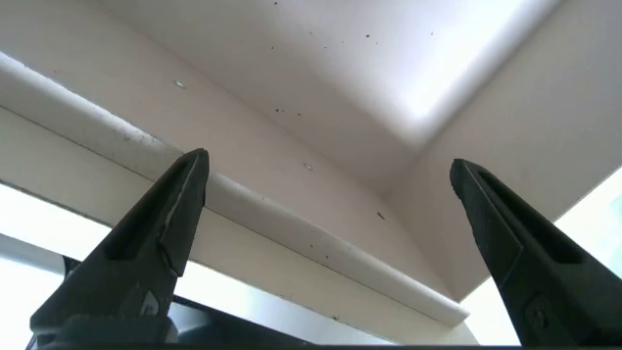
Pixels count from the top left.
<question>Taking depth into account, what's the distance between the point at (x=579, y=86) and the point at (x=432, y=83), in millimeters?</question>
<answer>approx. 104 mm</answer>
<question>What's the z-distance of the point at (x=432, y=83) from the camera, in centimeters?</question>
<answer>approx. 28.5 cm</answer>
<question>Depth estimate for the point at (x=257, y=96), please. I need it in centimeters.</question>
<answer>approx. 26.4 cm</answer>
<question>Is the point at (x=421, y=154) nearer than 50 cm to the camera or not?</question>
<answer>yes</answer>
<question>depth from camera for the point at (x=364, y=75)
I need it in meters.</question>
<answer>approx. 0.273 m</answer>
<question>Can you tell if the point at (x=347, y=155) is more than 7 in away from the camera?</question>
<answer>yes</answer>
